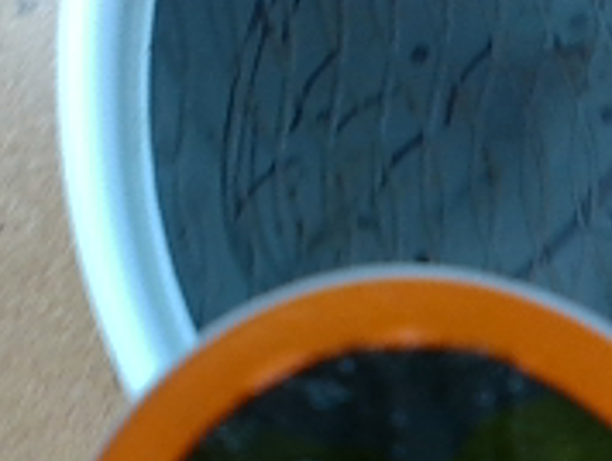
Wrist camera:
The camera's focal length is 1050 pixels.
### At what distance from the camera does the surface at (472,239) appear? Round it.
around 0.22 m

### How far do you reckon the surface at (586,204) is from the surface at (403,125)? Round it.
around 0.04 m

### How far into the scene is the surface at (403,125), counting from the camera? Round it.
around 0.21 m

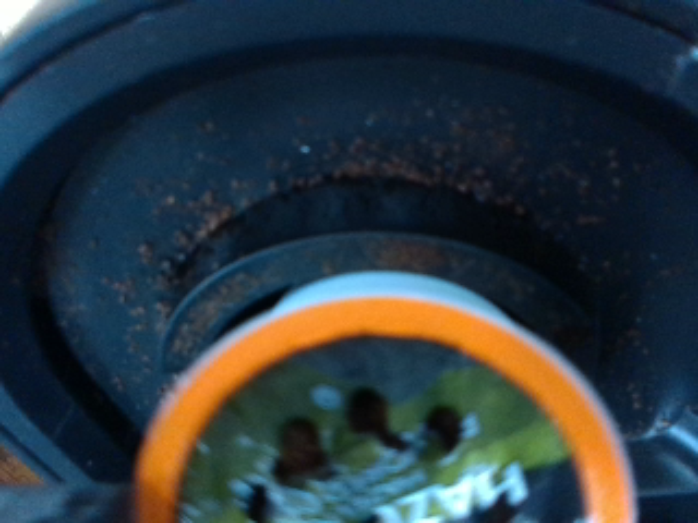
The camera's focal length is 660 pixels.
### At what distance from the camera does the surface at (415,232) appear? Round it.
around 0.07 m

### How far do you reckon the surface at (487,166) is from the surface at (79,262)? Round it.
around 0.05 m

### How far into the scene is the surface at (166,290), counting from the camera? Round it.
around 0.09 m

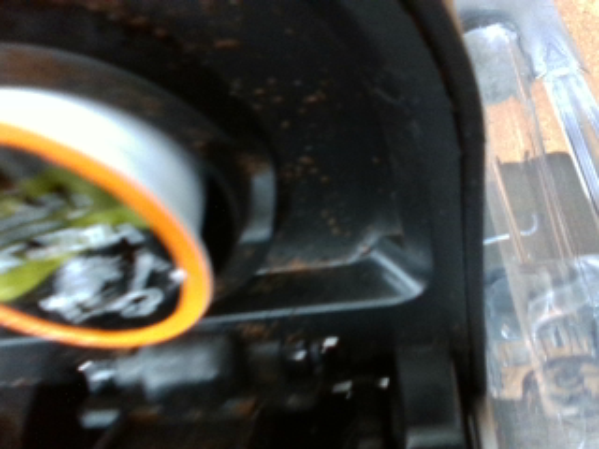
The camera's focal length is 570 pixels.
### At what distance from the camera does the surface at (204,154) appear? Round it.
around 0.08 m

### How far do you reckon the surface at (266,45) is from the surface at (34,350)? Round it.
around 0.09 m

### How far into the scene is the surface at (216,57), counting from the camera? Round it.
around 0.07 m

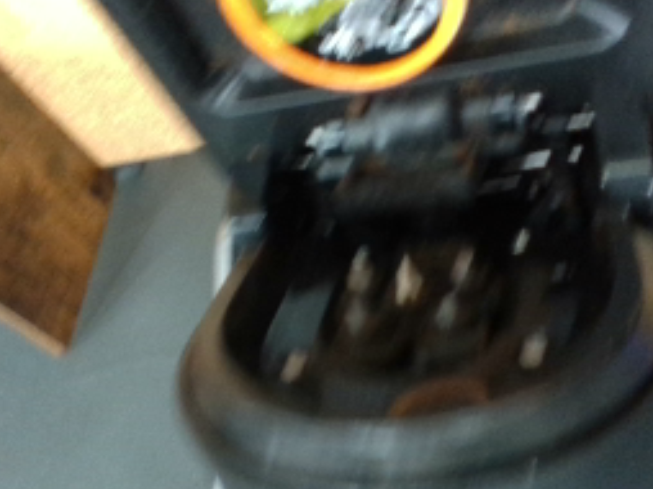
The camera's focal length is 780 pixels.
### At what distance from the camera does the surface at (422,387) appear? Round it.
around 0.15 m

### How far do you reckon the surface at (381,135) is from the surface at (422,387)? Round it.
around 0.07 m

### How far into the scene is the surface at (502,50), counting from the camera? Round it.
around 0.18 m

